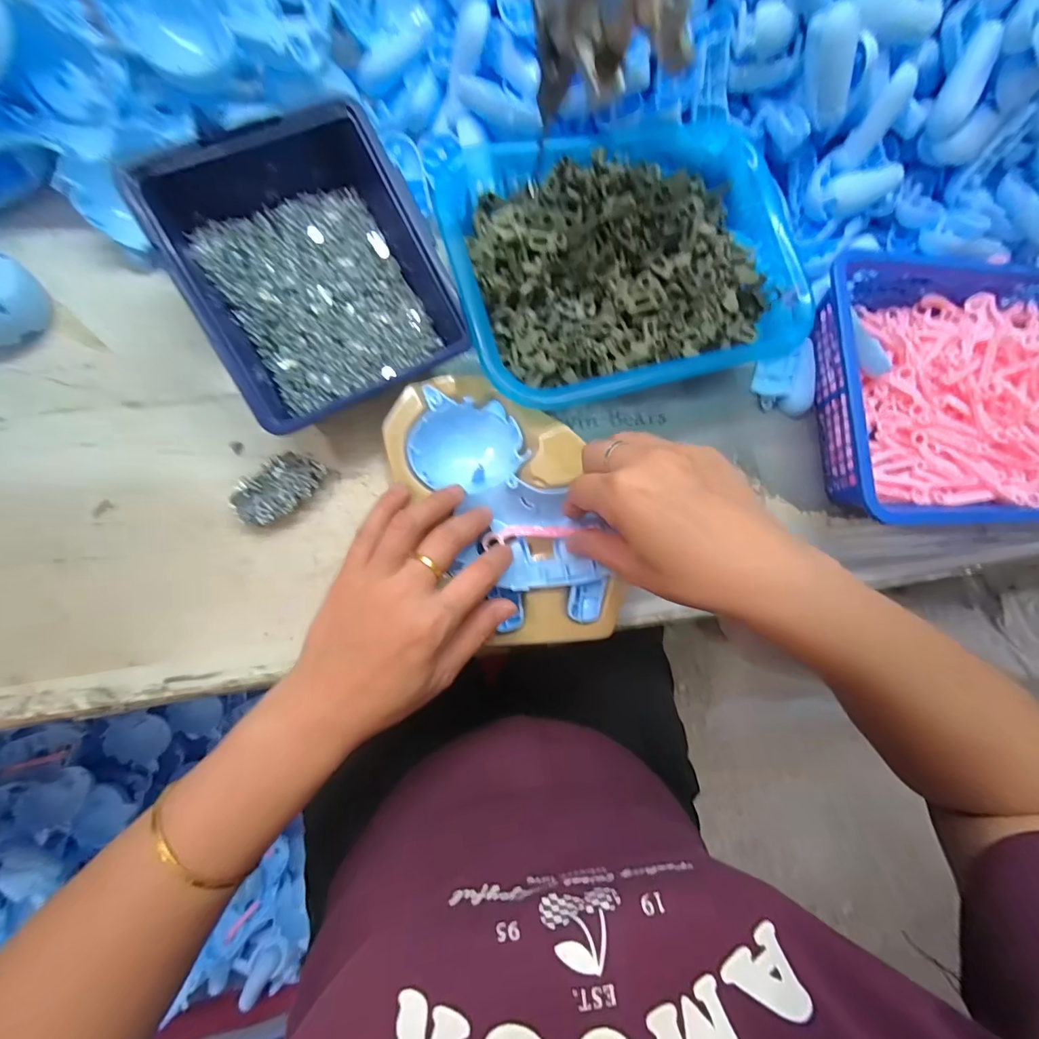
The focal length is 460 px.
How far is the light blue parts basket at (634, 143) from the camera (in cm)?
34.5
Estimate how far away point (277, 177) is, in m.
0.267
